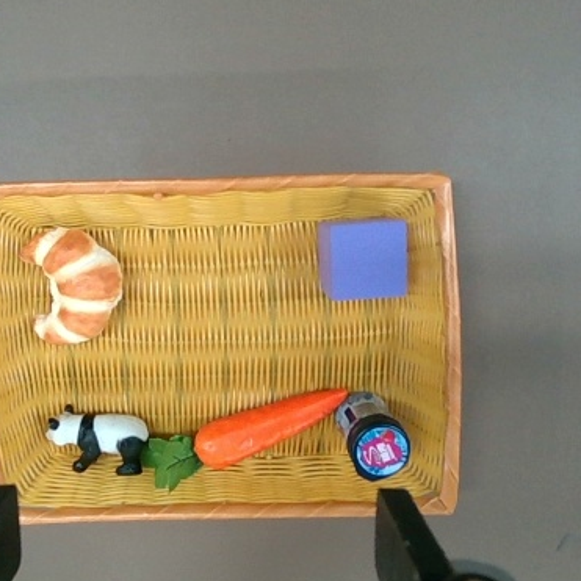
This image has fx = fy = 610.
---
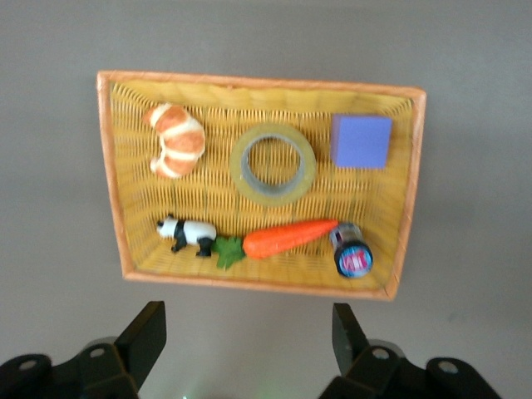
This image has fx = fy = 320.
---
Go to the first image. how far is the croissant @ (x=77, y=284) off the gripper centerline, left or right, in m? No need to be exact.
Left 0.12 m.
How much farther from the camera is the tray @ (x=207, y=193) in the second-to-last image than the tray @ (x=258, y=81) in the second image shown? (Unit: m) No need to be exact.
0.11 m.
